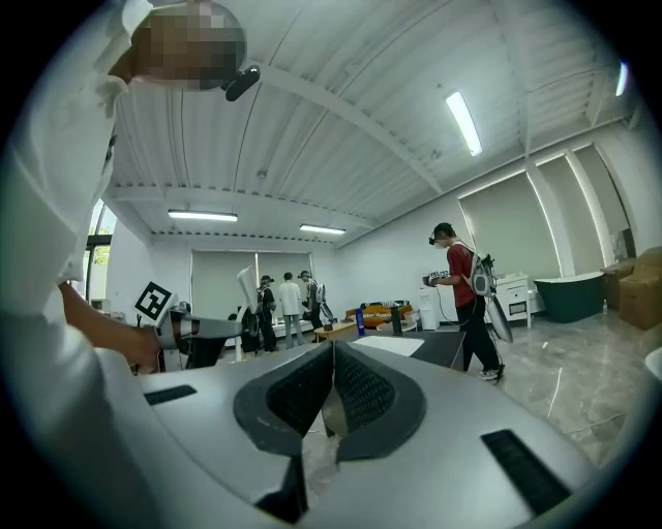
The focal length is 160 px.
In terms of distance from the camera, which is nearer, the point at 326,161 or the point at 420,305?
the point at 326,161

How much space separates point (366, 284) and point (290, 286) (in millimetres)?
2449

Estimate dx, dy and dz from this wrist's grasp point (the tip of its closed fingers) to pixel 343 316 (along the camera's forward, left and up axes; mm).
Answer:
(5410, -432, -1795)

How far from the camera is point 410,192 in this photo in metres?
3.063

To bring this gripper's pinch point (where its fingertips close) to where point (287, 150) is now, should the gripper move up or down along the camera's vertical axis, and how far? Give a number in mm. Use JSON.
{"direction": "up", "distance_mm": 1593}

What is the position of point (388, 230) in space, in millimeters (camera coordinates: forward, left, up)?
(4196, -1585, 998)

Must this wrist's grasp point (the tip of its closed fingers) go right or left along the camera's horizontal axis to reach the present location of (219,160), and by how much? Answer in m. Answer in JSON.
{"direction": "left", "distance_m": 1.524}

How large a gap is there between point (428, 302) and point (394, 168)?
269.6 cm

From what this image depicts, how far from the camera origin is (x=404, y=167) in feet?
7.523

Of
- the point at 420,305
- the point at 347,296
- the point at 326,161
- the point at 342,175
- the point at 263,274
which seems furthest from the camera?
the point at 347,296

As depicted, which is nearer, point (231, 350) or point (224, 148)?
point (224, 148)

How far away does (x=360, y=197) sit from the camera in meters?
3.145

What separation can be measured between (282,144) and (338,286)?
4.736m

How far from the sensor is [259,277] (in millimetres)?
4381

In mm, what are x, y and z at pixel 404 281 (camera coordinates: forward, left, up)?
(3797, -1877, -398)

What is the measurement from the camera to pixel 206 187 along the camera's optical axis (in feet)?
6.526

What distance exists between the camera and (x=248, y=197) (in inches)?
96.85

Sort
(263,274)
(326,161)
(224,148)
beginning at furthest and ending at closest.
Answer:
(263,274) > (326,161) > (224,148)

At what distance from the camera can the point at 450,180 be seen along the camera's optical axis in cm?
253.2

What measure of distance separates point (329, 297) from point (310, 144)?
455.0 centimetres

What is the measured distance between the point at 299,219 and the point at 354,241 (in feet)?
7.241

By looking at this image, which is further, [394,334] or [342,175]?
[342,175]

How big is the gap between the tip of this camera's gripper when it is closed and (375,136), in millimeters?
2180

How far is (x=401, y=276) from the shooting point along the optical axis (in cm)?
387.8

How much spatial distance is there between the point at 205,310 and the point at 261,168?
376.2 cm

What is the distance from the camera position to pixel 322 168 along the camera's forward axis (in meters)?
2.207

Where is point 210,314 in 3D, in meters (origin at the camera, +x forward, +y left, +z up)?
(3.425, 3.238, -1.291)
